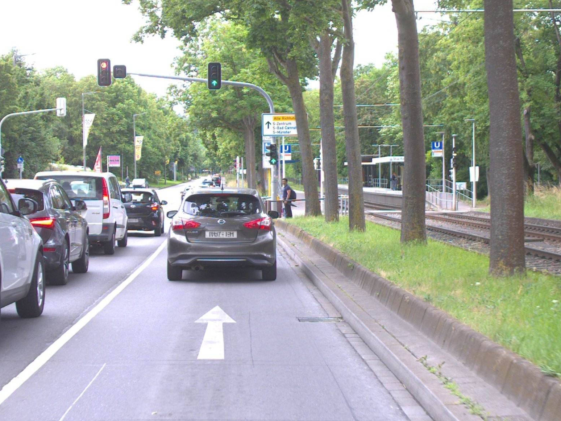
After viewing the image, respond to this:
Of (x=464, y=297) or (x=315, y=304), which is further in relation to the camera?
(x=315, y=304)

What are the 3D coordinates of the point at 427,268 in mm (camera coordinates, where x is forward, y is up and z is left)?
(16314, -758, -1922)

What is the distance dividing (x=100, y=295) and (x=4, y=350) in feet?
19.9

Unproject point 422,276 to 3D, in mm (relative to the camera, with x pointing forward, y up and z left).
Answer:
(14764, -772, -1687)

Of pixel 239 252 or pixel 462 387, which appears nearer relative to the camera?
pixel 462 387

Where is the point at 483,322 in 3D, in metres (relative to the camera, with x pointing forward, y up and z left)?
(10.14, -0.91, -1.66)

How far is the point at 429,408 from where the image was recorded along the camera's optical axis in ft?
28.4

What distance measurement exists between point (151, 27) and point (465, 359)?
2898cm

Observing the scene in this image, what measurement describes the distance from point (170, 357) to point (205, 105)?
63668 mm

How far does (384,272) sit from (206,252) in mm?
3410

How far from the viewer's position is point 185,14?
3721cm

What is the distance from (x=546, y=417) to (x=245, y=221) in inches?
476

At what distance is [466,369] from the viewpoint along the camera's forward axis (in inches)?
372

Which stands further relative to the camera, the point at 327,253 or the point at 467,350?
the point at 327,253

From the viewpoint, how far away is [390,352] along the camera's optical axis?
11.1m

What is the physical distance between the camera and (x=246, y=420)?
8197 mm

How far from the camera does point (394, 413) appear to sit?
27.6 feet

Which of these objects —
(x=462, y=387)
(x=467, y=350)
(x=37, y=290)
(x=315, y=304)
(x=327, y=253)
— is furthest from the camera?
(x=327, y=253)

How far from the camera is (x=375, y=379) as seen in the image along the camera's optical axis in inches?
389

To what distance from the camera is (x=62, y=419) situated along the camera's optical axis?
26.7ft

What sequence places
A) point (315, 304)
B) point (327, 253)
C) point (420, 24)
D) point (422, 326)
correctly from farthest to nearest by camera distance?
point (327, 253)
point (420, 24)
point (315, 304)
point (422, 326)

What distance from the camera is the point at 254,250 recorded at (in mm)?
18878

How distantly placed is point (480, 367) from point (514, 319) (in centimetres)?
74
